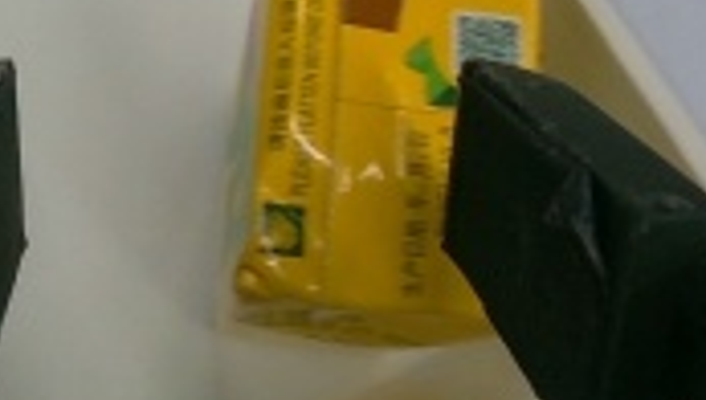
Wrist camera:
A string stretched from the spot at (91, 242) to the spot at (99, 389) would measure thirty-five millimetres.
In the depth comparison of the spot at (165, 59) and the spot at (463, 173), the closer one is the spot at (463, 173).
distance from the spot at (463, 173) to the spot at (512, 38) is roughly thirty-six millimetres
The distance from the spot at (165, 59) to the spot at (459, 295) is one hundred forty-seven millimetres.
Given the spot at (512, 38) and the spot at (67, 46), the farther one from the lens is the spot at (67, 46).
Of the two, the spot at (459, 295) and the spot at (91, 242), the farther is the spot at (91, 242).
